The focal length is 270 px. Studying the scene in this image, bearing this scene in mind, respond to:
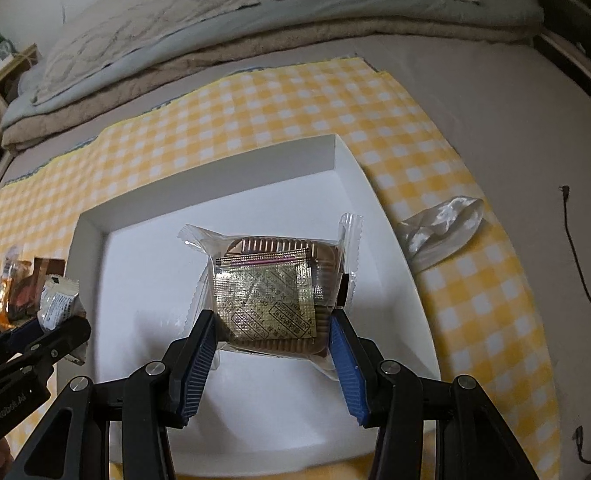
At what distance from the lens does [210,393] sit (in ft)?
0.633

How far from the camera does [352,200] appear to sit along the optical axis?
268 mm

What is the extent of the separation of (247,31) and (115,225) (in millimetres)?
525

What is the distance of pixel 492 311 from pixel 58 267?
1.734 feet

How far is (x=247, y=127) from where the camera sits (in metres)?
0.349

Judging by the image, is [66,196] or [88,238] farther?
[66,196]

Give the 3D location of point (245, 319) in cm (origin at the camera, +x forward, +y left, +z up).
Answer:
(11.2, 2.2, -3.4)

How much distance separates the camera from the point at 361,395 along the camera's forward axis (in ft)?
0.223

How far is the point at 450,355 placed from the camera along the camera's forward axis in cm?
18.6

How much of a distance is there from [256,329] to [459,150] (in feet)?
1.163

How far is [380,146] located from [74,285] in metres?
0.339

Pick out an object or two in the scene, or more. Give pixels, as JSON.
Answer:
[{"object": "clear-wrapped brown pastry", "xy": [272, 291]}, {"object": "crumpled clear wrapper", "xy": [443, 230]}]

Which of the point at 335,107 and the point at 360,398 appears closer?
the point at 360,398

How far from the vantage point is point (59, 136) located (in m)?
0.504

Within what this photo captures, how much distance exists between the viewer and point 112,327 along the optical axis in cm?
22.8

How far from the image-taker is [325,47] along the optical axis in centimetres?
51.2

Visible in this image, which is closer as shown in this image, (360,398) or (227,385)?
(360,398)

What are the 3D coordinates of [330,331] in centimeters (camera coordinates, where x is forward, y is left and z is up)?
(11.1, -1.6, -3.9)
